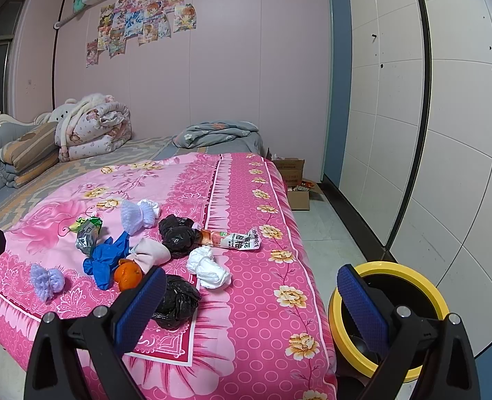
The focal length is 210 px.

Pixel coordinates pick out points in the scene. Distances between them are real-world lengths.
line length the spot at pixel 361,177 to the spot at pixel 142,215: 126 cm
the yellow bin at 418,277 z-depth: 33 cm
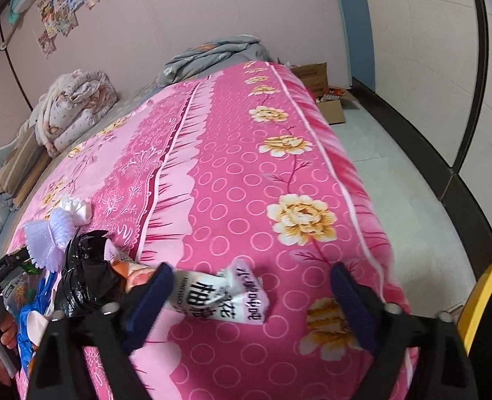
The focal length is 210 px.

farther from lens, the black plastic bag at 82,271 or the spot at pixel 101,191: the spot at pixel 101,191
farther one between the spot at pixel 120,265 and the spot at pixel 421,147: the spot at pixel 421,147
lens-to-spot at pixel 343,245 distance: 13 cm
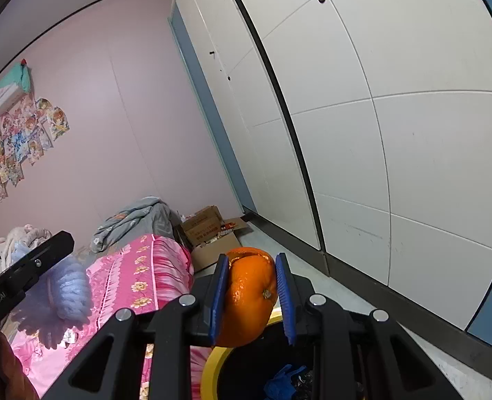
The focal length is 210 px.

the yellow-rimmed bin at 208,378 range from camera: 24 cm
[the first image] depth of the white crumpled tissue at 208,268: 29 cm
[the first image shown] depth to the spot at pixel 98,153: 134 cm
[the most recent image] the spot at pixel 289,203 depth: 107 cm
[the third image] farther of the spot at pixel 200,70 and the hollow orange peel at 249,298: the spot at pixel 200,70
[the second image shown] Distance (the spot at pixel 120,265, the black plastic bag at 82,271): 3 cm
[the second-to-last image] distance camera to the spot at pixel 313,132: 24 cm
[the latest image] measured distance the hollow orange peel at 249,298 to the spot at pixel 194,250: 156 cm
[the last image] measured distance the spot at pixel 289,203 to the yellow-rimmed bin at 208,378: 92 cm
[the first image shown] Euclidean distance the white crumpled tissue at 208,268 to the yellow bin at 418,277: 45 cm
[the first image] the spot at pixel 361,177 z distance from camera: 122 cm
